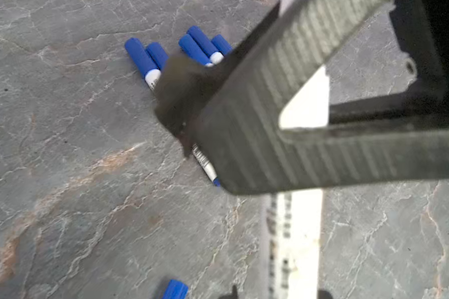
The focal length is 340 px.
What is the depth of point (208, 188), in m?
0.253
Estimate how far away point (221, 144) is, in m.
0.061
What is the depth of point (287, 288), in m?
0.068
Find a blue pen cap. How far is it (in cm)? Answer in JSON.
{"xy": [141, 58], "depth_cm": 27.6}
